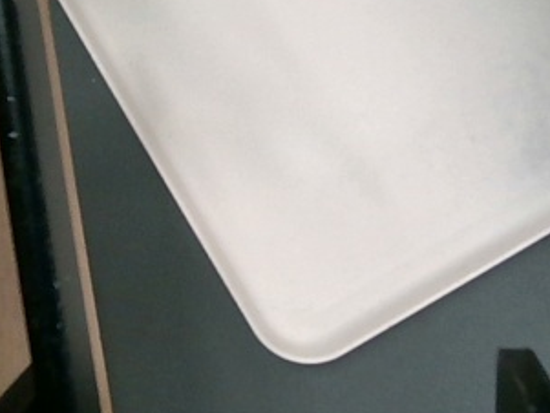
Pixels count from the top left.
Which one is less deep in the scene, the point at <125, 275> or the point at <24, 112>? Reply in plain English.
The point at <24, 112>, it seems.
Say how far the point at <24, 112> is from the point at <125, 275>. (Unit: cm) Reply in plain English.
roughly 28.9 centimetres
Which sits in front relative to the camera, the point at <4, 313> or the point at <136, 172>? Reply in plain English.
The point at <4, 313> sits closer.
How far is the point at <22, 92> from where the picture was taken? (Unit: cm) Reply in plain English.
The point at <22, 92> sits about 12.7 centimetres away.
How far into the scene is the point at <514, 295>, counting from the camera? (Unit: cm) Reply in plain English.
That's 38.5 centimetres.
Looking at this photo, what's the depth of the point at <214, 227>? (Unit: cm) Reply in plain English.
39.8 centimetres or so.
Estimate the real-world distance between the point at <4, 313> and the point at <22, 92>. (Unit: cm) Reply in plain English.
My estimate is 7.3 centimetres.
